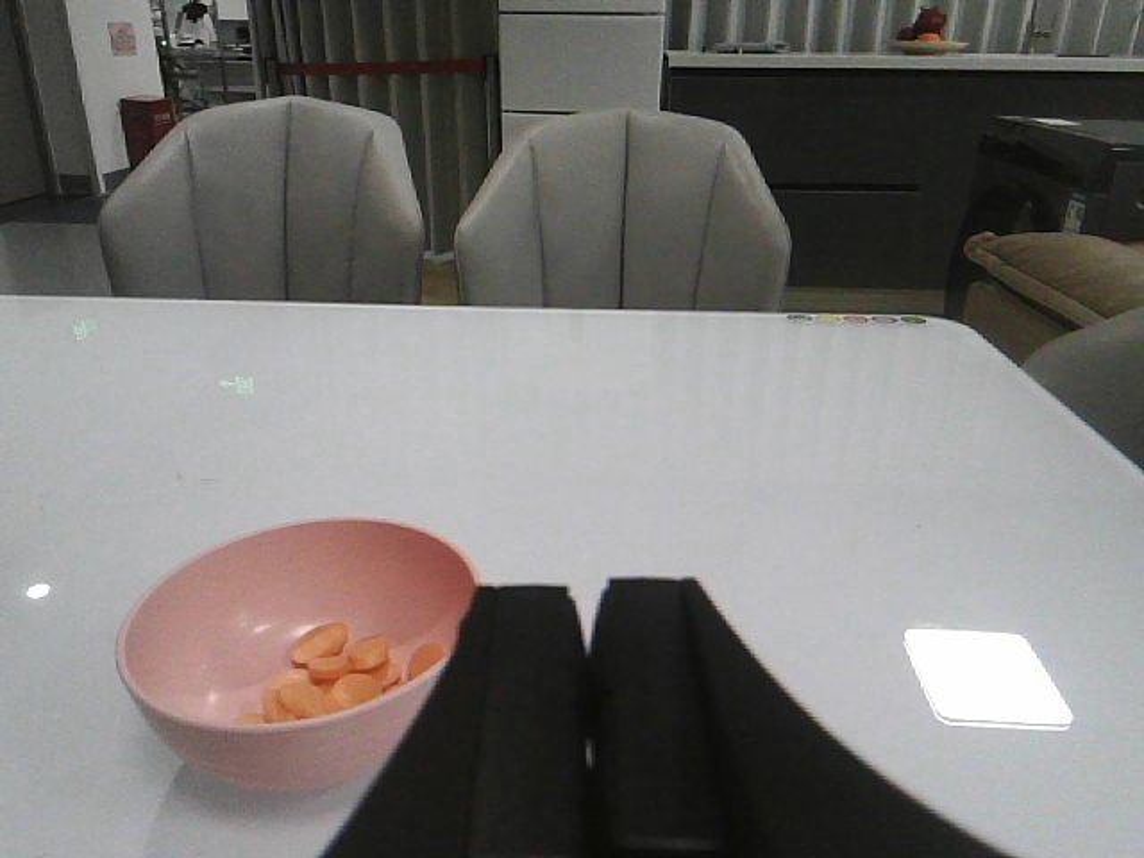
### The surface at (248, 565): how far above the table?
It's 4.8 centimeters up.

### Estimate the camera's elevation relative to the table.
The camera is at 26.8 centimeters.

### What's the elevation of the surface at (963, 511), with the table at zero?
It's 0.0 centimeters up.

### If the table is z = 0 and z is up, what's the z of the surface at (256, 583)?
It's 3.9 centimeters up.

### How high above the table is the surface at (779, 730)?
Its height is 20.9 centimeters.

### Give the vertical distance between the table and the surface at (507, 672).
Its height is 20.5 centimeters.

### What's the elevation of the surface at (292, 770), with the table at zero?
It's 3.2 centimeters up.

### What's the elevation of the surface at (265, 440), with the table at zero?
Its height is 0.0 centimeters.

